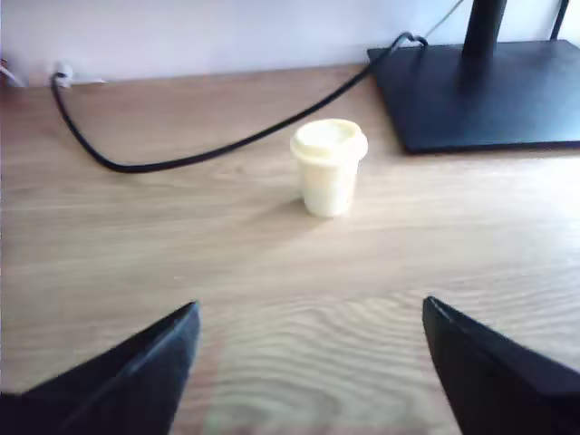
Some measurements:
Query: What does the cream-white coffee capsule measure lengthwise in centimeters? Number only.
Result: 5.0
Query: open gripper how much for the cream-white coffee capsule in centimeters? Number only.
Result: 3.0
Query: Which is the far one, the cream-white coffee capsule or the flat stand?
Result: flat stand
